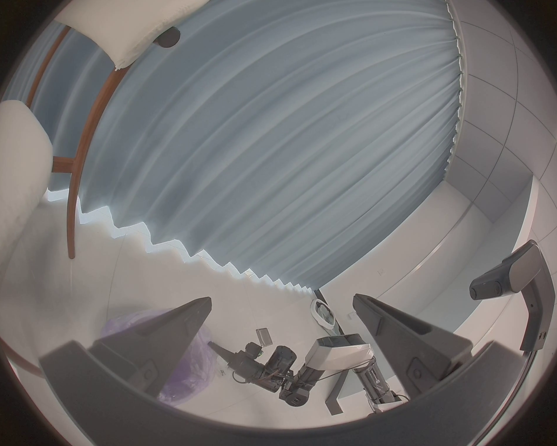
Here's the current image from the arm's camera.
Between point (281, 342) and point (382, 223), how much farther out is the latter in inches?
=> 24.5 inches.
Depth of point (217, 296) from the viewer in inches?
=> 30.7 inches.
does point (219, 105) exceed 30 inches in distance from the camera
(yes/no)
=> No.
